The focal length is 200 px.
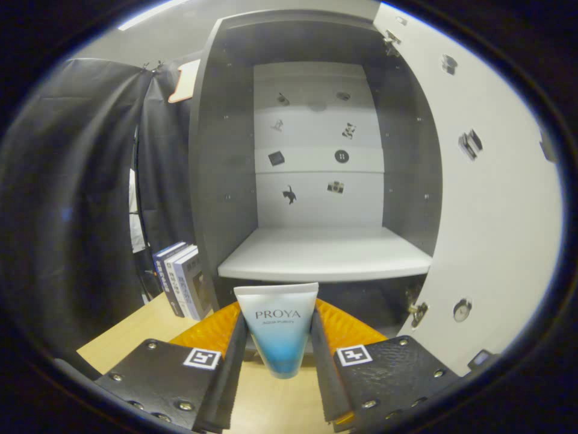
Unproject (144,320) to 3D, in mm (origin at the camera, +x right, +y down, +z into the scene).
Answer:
(-473, 386, 428)

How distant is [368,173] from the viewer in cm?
48.0

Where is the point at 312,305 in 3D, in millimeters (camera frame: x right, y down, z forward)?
(17, 69, 120)

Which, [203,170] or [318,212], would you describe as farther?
[318,212]

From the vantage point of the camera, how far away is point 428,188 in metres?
0.267

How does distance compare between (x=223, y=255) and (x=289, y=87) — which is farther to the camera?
(x=289, y=87)

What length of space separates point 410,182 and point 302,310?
1.155 feet

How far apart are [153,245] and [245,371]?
68.0 centimetres

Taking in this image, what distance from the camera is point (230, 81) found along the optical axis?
28.7cm

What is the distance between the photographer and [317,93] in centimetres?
45.3

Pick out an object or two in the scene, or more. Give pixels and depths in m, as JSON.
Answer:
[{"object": "cabinet", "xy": [227, 150], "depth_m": 0.310}, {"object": "hinge", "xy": [418, 311], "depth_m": 0.232}, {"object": "orange mat", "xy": [352, 328], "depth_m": 0.093}, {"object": "pale back panel", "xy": [318, 144], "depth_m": 0.480}, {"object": "white shelf", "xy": [323, 255], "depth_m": 0.301}, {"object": "light wooden table", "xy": [136, 337], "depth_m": 0.335}]

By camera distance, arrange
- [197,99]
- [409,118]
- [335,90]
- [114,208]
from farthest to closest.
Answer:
[114,208] → [335,90] → [409,118] → [197,99]

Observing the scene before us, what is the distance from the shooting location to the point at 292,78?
1.468 ft

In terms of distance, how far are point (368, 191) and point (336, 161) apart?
4.77 inches

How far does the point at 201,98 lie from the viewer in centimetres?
19.9

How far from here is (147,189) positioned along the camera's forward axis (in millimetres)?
661

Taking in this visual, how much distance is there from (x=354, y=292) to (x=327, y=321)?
41.3 centimetres

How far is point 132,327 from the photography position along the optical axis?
14.74 inches
